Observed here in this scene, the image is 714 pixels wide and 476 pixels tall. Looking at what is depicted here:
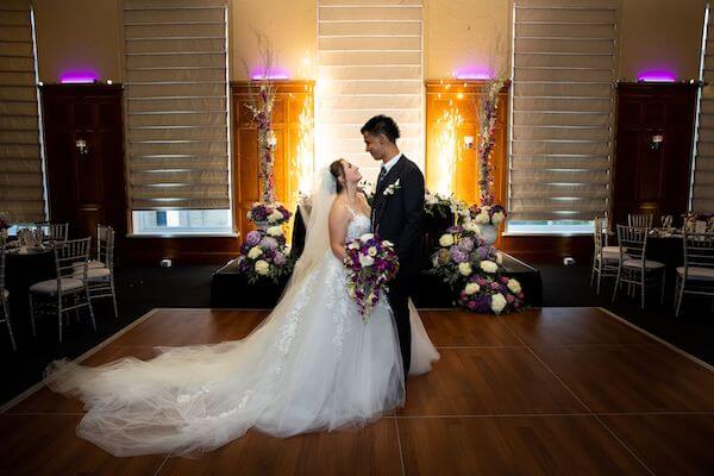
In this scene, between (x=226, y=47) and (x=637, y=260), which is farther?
(x=226, y=47)

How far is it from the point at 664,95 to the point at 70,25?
31.9 feet

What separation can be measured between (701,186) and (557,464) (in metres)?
8.23

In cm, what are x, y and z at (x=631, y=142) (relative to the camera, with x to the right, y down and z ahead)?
(453, -158, 920)

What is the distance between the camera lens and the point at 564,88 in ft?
29.9

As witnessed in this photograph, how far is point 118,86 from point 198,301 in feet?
14.7

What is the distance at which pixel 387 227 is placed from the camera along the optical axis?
3625 millimetres

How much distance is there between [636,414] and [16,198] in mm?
9537

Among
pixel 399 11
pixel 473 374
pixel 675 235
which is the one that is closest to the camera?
pixel 473 374

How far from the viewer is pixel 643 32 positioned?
9.09 metres

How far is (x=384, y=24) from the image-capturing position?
893cm

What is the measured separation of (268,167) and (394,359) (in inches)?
224

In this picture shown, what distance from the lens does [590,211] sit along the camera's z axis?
30.6 feet

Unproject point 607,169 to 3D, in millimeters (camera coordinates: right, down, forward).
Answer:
(4161, -1137, 9266)

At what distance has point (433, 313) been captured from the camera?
19.2ft

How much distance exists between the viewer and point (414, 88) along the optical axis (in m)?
9.02

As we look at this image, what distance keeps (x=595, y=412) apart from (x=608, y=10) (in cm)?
775

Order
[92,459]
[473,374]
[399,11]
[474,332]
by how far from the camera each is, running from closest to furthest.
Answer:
[92,459] < [473,374] < [474,332] < [399,11]

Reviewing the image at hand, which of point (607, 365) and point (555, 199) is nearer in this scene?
point (607, 365)

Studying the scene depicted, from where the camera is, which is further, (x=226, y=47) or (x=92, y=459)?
(x=226, y=47)

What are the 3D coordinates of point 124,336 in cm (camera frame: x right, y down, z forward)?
(-213, 90, 510)

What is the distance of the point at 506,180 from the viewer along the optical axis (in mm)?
9242

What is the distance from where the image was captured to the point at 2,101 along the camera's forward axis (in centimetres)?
906
